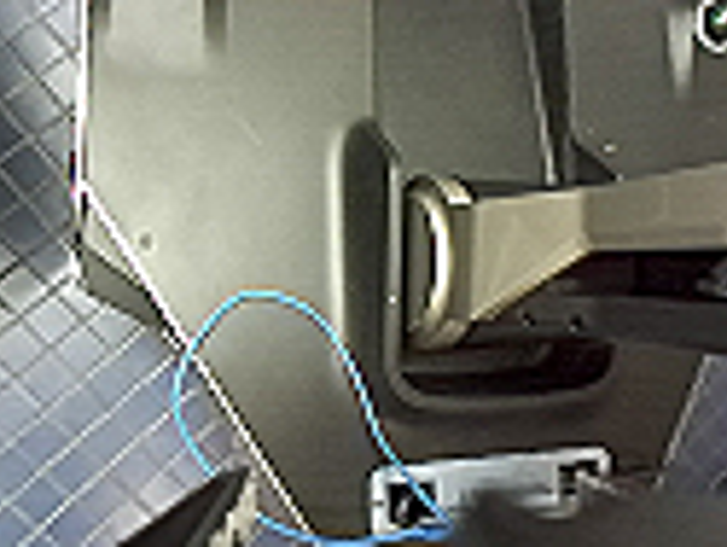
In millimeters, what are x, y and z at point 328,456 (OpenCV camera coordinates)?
(-26, 137, 385)

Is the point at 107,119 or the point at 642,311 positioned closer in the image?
the point at 642,311

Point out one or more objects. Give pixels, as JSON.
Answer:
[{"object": "thin blue cable", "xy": [264, 299]}]

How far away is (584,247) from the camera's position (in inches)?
10.25

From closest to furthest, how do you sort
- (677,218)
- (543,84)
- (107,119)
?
(677,218), (107,119), (543,84)

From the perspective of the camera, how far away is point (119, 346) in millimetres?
638

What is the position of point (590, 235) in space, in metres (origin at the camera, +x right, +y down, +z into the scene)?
(0.106, -0.018, 0.257)

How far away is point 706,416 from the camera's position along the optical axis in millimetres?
986

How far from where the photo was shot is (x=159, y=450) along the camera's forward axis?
65.3 centimetres

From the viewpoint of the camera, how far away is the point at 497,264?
0.304 m

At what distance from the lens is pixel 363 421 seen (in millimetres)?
397

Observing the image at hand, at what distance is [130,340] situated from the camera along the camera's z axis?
64.4 centimetres

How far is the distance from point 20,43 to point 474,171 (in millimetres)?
563

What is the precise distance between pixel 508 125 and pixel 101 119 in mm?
358

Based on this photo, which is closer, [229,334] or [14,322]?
[229,334]

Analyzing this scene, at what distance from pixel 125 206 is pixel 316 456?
9.00 inches

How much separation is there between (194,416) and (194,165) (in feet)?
1.343

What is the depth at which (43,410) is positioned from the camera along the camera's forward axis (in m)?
0.606
